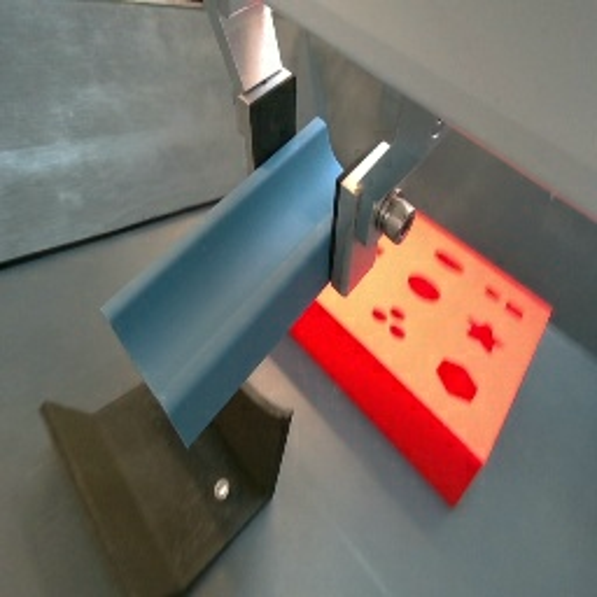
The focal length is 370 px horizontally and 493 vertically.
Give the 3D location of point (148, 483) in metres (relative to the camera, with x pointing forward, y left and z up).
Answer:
(0.244, 0.097, -0.094)

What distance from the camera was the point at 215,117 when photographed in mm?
506

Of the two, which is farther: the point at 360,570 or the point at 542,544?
the point at 542,544

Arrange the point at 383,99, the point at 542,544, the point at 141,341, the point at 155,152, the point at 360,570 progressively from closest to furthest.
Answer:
the point at 141,341 < the point at 360,570 < the point at 542,544 < the point at 155,152 < the point at 383,99

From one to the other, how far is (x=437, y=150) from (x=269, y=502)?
45.8cm

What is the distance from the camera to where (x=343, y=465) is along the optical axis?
11.49 inches

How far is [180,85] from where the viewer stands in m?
0.479

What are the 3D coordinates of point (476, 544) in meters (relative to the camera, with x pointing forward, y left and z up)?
(0.273, -0.140, -0.140)

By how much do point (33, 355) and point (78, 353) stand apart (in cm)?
3.2

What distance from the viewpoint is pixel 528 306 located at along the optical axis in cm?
39.9

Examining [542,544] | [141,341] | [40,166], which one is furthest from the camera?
[40,166]

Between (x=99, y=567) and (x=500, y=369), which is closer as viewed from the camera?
(x=99, y=567)

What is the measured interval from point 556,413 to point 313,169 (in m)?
0.383

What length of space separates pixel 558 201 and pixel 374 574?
42.4 cm

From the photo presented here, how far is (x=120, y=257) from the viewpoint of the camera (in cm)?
38.8

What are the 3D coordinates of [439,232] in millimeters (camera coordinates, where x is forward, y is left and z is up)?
(465, -190, 64)

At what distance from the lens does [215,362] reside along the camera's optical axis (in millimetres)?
106

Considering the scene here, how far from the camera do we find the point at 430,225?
0.472m

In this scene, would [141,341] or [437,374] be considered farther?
[437,374]

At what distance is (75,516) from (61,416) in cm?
4.9

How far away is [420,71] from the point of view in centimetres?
6.2

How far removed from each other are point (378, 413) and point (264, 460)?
0.118m

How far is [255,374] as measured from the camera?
0.330 meters
